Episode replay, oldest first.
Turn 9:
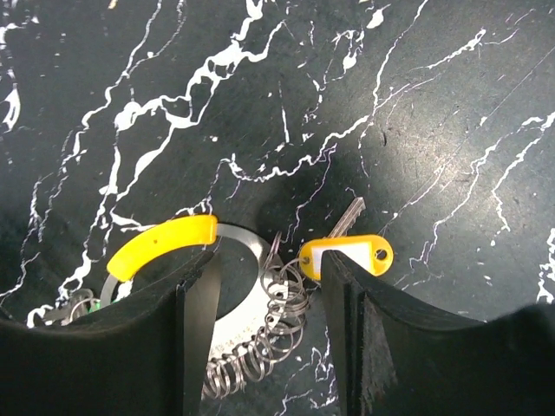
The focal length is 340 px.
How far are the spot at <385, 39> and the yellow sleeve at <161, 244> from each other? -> approx. 16.5 cm
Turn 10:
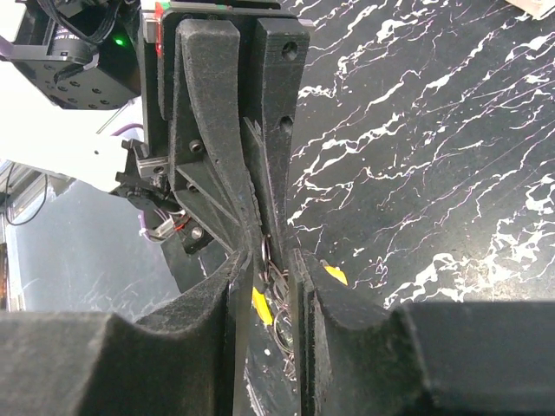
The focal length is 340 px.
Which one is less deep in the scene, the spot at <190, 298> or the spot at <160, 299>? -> the spot at <190, 298>
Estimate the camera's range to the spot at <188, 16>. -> approx. 12.7 cm
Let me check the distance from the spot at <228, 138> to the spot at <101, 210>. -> approx. 63.5 cm
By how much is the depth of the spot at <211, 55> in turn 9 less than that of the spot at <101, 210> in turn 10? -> 50.2 cm
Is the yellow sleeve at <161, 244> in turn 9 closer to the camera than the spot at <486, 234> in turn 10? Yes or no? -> yes
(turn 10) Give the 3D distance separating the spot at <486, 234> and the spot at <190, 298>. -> approx. 37.5 cm
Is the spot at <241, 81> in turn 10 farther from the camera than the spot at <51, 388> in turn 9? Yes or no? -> yes
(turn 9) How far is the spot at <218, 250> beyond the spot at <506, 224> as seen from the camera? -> approx. 4.0 cm
